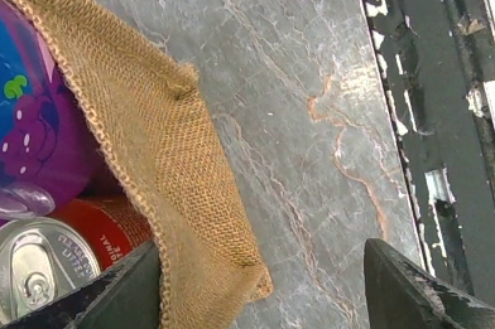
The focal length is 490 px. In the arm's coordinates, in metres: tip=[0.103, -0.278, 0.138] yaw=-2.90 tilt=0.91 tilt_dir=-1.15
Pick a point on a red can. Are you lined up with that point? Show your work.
Red can: at (109, 223)
Where the gripper would land, going straight down: (319, 223)
Error right in the image ≈ -0.064 m
Error up in the image ≈ 0.005 m
Image right, in the arm's axes = (cos(yaw), sin(yaw)) = (cos(-2.90), sin(-2.90)) = (-0.971, -0.239)
Image up, in the arm's axes = (-sin(yaw), cos(yaw)) = (0.239, -0.971)
Move = error right × image right + error up × image up = -0.064 × (-0.971, -0.239) + 0.005 × (0.239, -0.971) = (0.063, 0.010) m
Goal = tip + move = (0.103, -0.278) + (0.063, 0.010) = (0.166, -0.268) m
Distance to move = √(0.063² + 0.010²) = 0.064 m
Lined up (within 0.02 m)? 0.064 ≥ 0.02, so no
